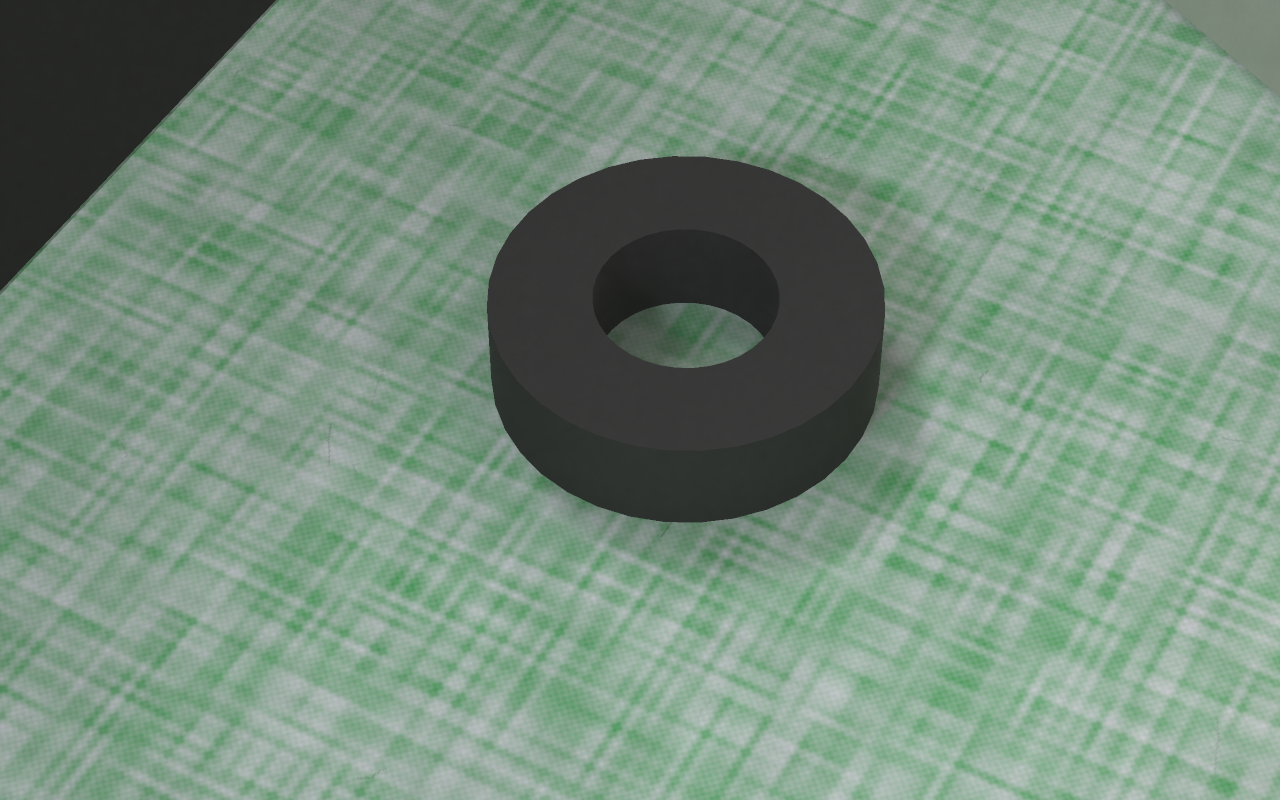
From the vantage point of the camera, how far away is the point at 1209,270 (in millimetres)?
546

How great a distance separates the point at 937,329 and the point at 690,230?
0.048 m

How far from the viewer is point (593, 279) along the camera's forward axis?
0.519 metres

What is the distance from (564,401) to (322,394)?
50 millimetres

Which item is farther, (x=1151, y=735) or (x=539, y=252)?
(x=539, y=252)

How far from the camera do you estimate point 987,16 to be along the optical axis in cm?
59.0

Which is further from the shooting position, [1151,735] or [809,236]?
[809,236]

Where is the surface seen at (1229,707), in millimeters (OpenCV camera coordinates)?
(94, 49, 484)

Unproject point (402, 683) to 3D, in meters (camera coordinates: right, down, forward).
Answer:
(-0.038, 0.046, 0.488)

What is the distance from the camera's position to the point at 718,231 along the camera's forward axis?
0.526 metres

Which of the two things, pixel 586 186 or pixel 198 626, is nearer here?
pixel 198 626

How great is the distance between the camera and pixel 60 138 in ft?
2.859

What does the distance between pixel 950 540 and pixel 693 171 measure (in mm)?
82

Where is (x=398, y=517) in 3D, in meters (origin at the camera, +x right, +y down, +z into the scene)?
(-0.041, 0.020, 0.510)

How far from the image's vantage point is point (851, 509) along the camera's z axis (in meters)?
0.511

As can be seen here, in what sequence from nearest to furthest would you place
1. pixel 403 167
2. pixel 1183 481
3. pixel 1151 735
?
1. pixel 1151 735
2. pixel 1183 481
3. pixel 403 167

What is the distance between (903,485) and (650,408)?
0.154 ft

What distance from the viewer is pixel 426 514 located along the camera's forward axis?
0.510 m

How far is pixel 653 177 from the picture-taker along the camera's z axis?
53.5 centimetres

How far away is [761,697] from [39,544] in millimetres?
124

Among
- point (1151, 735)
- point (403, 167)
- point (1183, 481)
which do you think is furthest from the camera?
point (403, 167)

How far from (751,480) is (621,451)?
0.023 meters

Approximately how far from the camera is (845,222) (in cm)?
52.8
